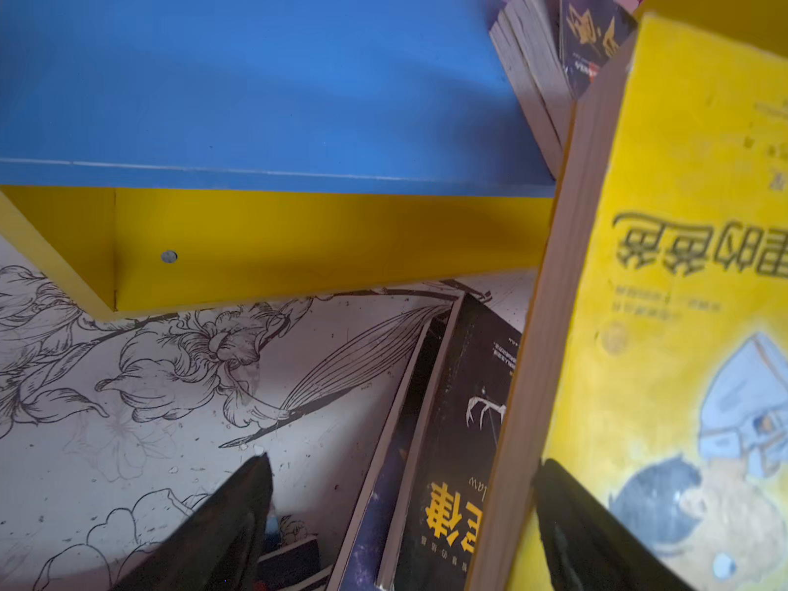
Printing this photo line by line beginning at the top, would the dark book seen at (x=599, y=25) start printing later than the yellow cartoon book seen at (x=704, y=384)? No
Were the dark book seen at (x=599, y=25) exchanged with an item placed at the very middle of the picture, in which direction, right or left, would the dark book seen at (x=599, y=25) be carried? Left
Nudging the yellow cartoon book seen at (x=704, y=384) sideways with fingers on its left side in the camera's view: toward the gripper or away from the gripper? Away from the gripper
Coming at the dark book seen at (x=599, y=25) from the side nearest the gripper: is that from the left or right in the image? Left
